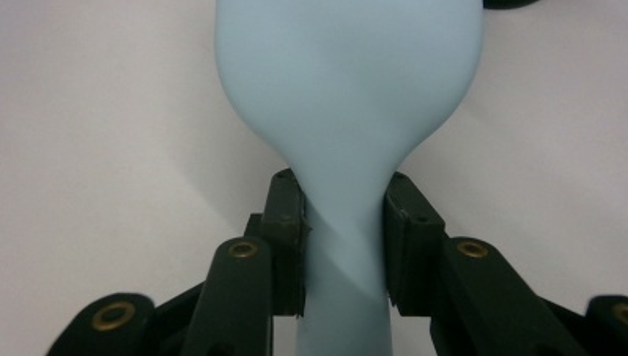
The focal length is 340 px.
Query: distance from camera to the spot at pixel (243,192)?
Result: Approximately 148 mm
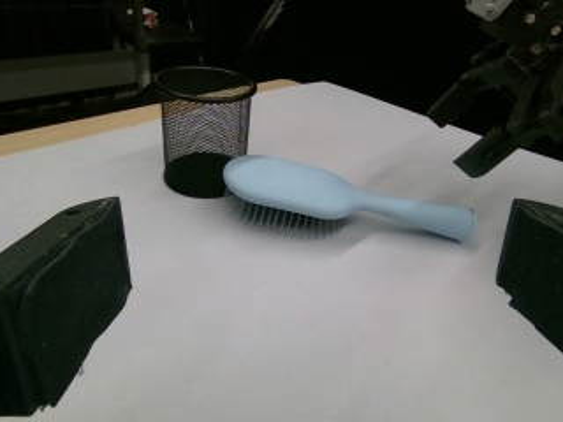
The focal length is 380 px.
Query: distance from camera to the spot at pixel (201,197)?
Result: Approximately 363 mm
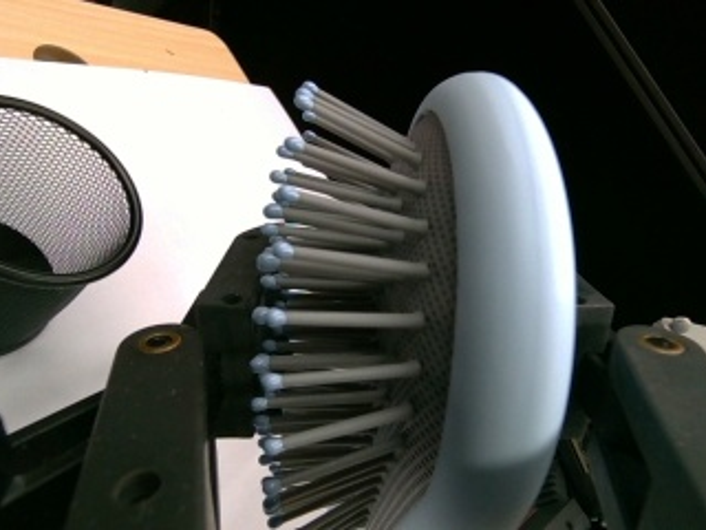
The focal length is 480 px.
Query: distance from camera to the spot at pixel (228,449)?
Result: Approximately 317 mm
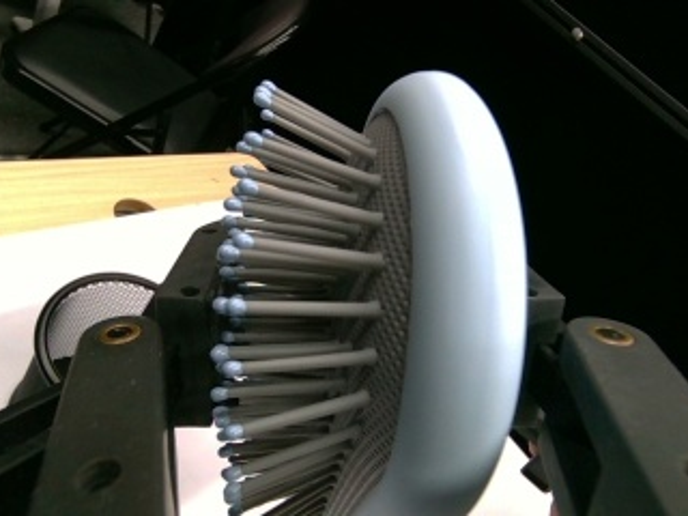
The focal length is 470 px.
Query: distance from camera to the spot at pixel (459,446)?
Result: Approximately 67 mm
